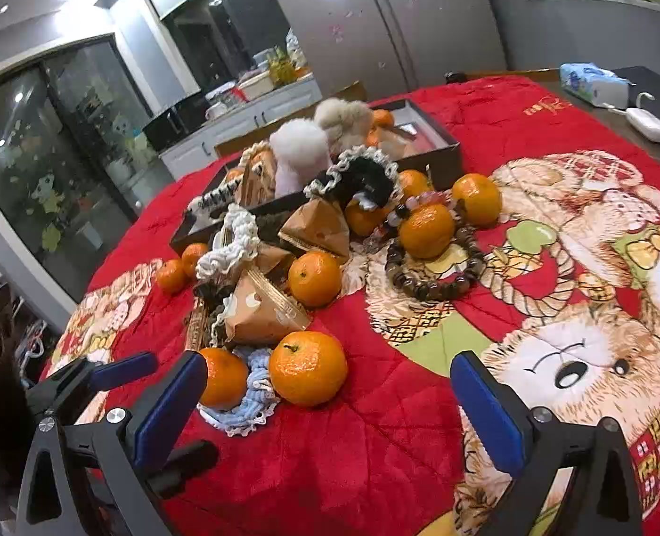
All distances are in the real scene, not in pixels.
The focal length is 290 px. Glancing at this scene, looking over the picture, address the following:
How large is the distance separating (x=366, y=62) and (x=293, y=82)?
2.144 ft

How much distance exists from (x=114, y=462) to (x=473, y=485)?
13.0 centimetres

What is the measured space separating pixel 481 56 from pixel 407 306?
1.36 meters

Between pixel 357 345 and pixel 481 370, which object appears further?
pixel 357 345

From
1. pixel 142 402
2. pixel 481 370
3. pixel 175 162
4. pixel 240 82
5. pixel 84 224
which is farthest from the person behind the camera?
pixel 175 162

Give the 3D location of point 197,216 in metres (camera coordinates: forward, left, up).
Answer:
(0.336, 0.167, 0.065)

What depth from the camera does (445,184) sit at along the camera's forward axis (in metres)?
0.24

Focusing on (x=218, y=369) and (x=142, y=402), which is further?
(x=218, y=369)

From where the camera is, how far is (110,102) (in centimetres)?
145.6

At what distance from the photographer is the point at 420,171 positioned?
0.747ft

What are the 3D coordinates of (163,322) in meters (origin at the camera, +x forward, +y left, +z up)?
(0.257, 0.169, -0.055)

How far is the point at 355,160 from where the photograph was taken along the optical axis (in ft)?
0.61

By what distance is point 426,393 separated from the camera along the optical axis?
128 mm

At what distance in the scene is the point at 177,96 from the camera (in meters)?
1.82

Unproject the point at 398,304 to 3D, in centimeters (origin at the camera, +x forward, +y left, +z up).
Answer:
(17.3, -4.2, -2.3)

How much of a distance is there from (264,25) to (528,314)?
2294mm

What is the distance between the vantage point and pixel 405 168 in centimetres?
22.7

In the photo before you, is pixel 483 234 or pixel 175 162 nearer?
pixel 483 234

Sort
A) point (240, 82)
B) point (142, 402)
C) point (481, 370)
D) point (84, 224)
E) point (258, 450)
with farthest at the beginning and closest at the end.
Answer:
point (240, 82), point (84, 224), point (258, 450), point (481, 370), point (142, 402)

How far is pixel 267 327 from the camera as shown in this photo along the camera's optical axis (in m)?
0.17

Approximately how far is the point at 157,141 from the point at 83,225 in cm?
84.8

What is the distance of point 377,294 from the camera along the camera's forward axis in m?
0.19

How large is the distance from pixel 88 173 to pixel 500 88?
2120 millimetres
